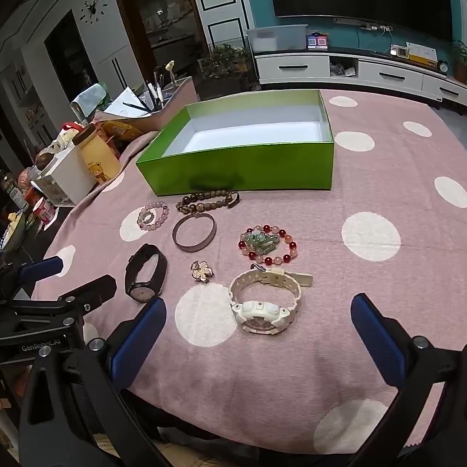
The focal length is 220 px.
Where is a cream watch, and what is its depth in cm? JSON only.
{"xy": [257, 317], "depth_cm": 16.6}
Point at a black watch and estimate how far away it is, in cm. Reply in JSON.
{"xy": [141, 292], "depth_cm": 21.6}
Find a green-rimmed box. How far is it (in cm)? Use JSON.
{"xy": [261, 151], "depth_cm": 24.9}
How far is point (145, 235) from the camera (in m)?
0.29
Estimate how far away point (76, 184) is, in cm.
38.0
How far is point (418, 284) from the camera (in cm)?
18.7
